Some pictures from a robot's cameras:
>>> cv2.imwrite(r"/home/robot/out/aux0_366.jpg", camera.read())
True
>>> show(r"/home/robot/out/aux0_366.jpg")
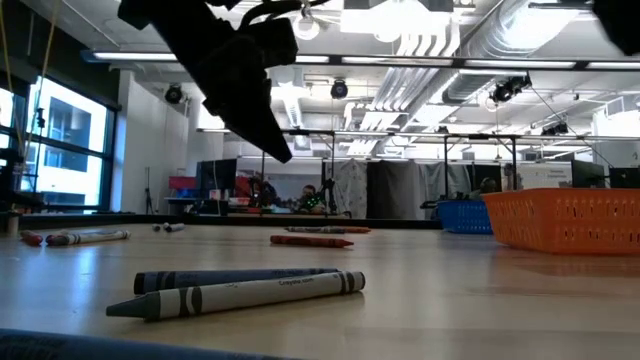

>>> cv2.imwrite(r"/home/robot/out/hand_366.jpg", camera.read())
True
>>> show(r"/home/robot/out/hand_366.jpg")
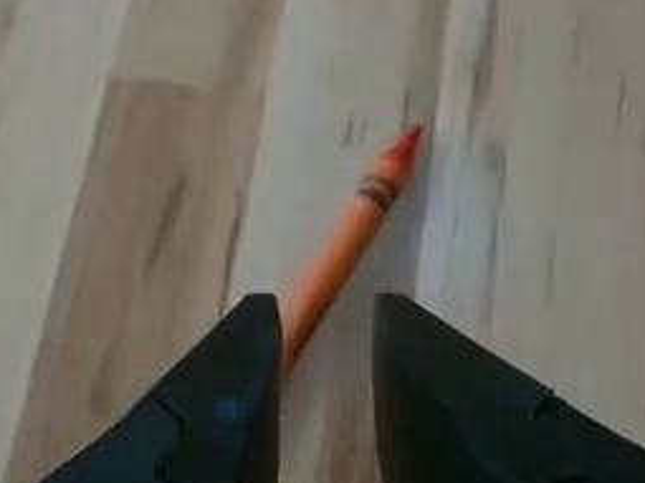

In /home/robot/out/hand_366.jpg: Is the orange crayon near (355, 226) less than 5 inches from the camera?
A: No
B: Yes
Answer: A
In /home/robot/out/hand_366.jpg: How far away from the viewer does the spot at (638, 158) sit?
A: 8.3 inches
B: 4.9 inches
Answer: A
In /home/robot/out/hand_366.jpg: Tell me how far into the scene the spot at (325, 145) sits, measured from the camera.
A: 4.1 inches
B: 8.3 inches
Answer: B
